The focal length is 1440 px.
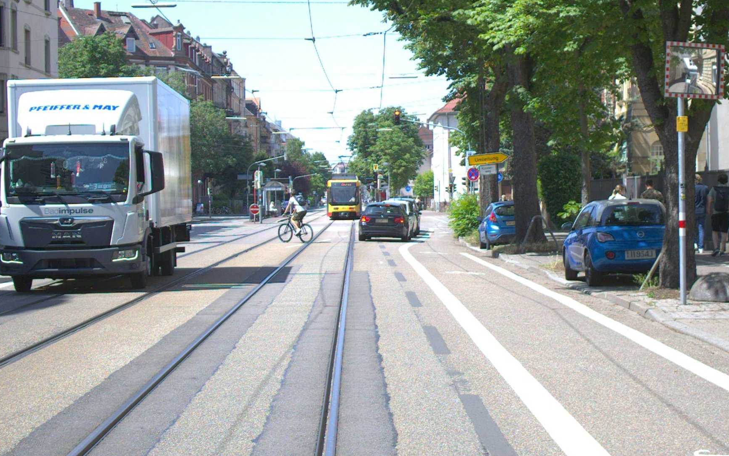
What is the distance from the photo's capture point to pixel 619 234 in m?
24.2

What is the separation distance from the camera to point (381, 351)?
13.9 meters

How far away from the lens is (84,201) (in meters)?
23.5

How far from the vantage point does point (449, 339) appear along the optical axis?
1504 centimetres

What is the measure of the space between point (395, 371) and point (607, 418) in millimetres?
2836

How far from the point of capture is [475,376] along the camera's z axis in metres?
12.0

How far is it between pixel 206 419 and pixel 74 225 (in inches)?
571

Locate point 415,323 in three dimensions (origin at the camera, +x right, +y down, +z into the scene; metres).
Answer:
(0.60, 1.11, 17.02)

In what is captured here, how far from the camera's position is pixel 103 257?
934 inches

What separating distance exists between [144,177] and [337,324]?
9.28 meters

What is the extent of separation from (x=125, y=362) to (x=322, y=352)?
1.90 m

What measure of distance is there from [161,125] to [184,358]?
1244 centimetres

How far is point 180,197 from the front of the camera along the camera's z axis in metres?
26.0

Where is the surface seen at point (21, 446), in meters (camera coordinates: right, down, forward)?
(-2.07, 1.31, 8.74)

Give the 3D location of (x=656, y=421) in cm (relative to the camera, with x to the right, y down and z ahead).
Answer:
(199, 130, 981)

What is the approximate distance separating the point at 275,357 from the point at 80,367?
178cm

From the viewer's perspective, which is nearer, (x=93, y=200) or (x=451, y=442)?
(x=451, y=442)

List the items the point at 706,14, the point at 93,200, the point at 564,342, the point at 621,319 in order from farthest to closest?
1. the point at 93,200
2. the point at 706,14
3. the point at 621,319
4. the point at 564,342

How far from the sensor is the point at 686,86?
18378 mm

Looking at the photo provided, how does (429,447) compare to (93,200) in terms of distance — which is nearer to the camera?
(429,447)

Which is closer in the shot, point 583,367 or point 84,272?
point 583,367

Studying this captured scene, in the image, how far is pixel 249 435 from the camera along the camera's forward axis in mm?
8986

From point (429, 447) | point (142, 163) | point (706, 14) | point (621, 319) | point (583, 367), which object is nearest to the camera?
point (429, 447)
